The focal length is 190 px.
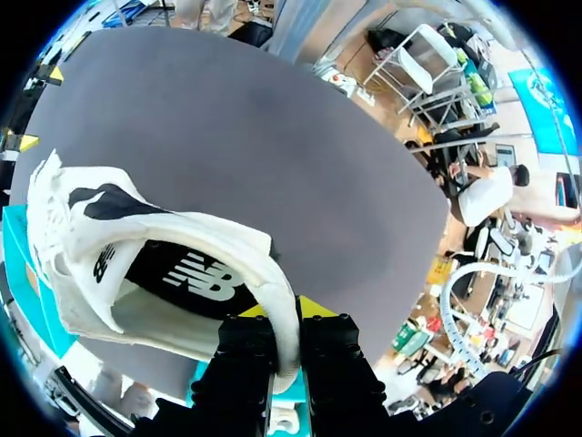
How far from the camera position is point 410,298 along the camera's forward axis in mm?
506

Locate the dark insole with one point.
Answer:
(183, 274)

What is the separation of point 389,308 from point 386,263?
0.16 metres

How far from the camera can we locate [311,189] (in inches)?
14.72

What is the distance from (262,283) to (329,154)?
13.86 inches

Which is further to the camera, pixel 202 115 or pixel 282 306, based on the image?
pixel 202 115

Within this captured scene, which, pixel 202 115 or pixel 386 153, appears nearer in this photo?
pixel 202 115

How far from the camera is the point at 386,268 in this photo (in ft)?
1.48

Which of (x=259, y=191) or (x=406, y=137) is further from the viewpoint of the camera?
(x=406, y=137)

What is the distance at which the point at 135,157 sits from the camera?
270 millimetres

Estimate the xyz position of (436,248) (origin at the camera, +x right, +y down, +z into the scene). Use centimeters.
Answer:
(51.3, 9.2, 52.3)

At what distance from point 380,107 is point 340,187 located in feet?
4.61

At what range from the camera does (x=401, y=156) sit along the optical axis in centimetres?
43.7

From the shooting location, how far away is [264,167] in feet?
1.13

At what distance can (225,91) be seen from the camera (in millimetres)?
305

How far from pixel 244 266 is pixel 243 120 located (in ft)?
1.07

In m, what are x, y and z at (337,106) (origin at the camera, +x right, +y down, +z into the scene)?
(0.110, -0.267, 0.373)

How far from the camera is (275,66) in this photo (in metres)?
0.32
